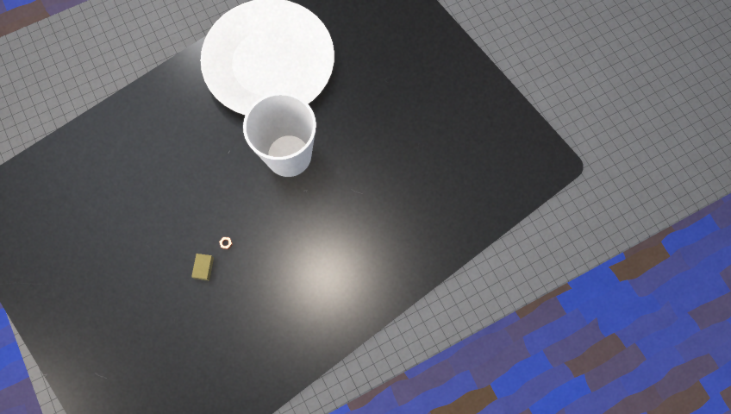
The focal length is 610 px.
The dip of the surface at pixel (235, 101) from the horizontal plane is 22°.
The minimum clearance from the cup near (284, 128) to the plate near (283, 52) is 1.5 centimeters.
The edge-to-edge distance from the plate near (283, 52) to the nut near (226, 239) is 15.3 centimeters.
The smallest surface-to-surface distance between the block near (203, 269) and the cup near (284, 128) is 12.4 centimeters.
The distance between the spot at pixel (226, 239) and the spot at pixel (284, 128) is 15.1 centimeters.
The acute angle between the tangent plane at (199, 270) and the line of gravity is 90°.
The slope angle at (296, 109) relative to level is 82°.
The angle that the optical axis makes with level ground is 74°.
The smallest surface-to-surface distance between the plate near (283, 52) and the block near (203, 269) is 17.8 centimeters.
